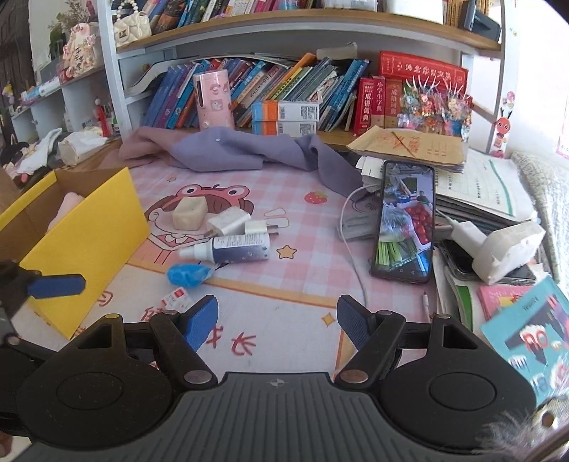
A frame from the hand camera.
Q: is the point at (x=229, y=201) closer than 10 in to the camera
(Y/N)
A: N.
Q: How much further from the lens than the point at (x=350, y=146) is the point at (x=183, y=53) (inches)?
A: 12.8 in behind.
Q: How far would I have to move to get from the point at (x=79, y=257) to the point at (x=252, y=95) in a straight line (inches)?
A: roughly 20.5 in
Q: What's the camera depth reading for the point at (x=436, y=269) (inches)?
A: The depth is 10.6 in.
